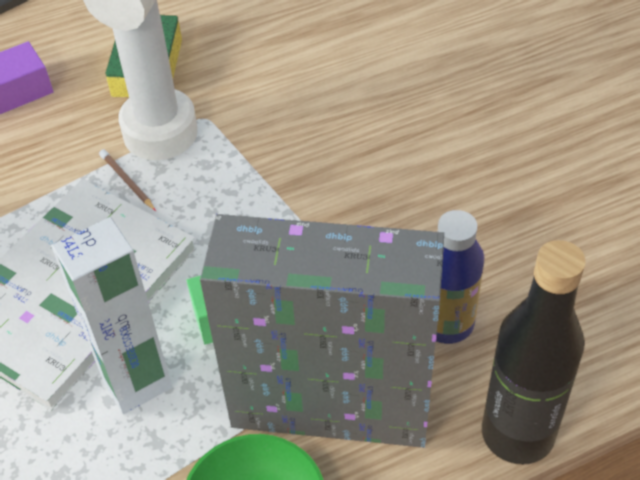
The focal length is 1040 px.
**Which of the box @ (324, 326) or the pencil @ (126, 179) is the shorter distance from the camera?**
The box

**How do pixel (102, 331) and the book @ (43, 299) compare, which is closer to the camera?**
Pixel (102, 331)

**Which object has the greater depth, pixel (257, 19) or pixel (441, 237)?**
Pixel (257, 19)

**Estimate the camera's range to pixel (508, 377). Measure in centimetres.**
Around 73.9 cm

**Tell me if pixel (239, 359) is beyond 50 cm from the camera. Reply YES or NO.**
YES

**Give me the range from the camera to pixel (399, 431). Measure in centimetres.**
Around 81.7 cm

